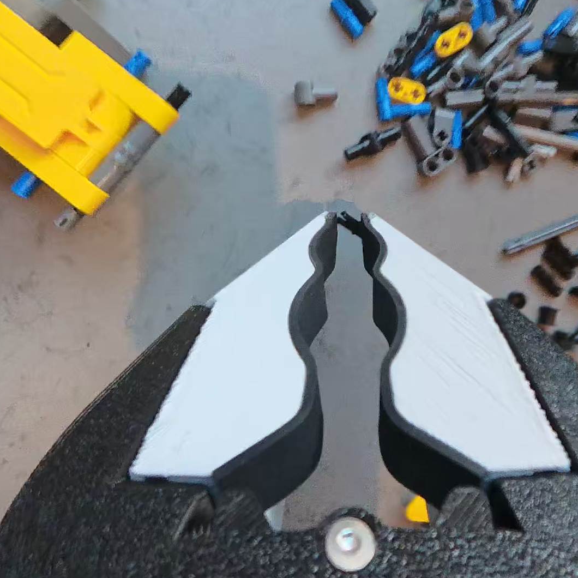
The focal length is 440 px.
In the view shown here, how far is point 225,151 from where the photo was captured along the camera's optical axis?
0.166 metres

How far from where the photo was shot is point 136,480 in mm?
68

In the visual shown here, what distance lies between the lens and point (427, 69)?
163 millimetres

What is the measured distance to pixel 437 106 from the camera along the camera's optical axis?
0.167 m

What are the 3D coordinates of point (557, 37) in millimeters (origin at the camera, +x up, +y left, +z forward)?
(105, -112, 161)

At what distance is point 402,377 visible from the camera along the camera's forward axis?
0.077 m

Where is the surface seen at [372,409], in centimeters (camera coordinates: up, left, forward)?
(-4.9, -3.7, 18.0)

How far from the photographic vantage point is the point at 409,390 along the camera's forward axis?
2.95 inches

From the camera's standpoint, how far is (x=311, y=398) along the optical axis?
0.076 metres

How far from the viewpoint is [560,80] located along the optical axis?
167mm

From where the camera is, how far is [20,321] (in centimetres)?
16.9
